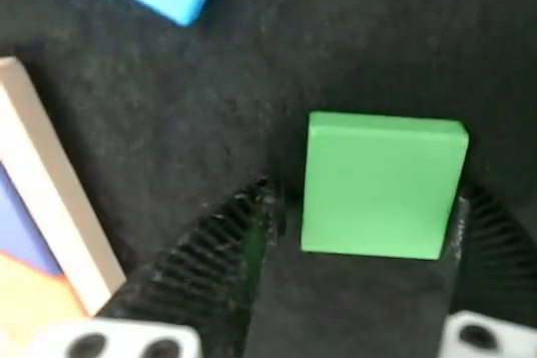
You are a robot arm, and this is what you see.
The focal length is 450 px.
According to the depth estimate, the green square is 4 inches from the camera.
